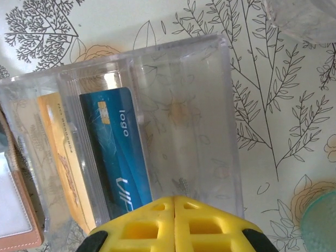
More than 10cm between the camera and pixel (x=60, y=205)? -> Yep.
For the log: distance between pixel (x=288, y=172) and pixel (x=60, y=205)? Measure in centimetres. -> Around 16.6cm.
What distance is pixel (x=65, y=70) from the camera at? Measure in centimetres. -> Around 9.5cm.
Tell me: pixel (x=331, y=244) or pixel (x=288, y=172), which is nearer the camera? -> Pixel (x=331, y=244).
Can you tell how far pixel (x=193, y=138) is from the camera? Measure in centimetres. -> Around 14.1cm.
What distance separates pixel (x=330, y=112) from the camera? Measure in centimetres. -> Around 13.0cm.
Say the depth of pixel (x=132, y=7). Measure in centimetres. -> Around 12.6cm.
